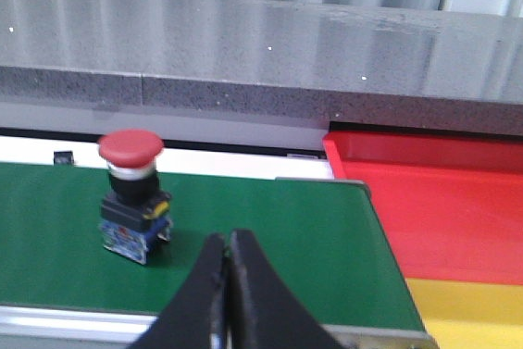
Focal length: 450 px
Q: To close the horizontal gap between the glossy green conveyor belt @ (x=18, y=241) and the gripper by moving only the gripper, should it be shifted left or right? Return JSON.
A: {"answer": "left"}
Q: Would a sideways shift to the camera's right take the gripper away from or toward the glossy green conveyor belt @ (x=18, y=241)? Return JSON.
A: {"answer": "away from"}
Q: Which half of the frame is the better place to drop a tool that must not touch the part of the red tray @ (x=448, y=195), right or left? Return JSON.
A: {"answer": "left"}
